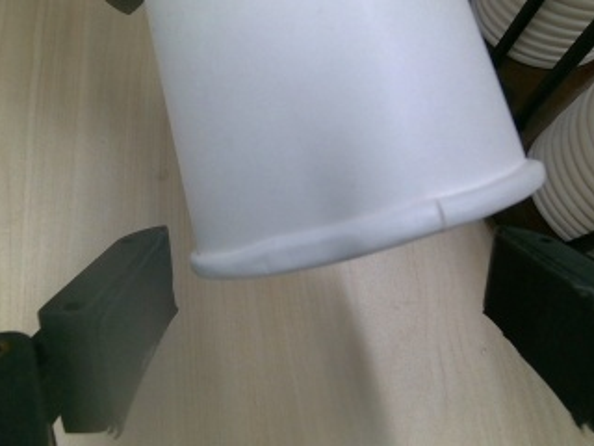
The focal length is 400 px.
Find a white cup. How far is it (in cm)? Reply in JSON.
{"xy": [349, 151], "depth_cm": 6.5}
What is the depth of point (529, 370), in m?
0.163
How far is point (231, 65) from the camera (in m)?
0.069
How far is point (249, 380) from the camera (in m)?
0.159
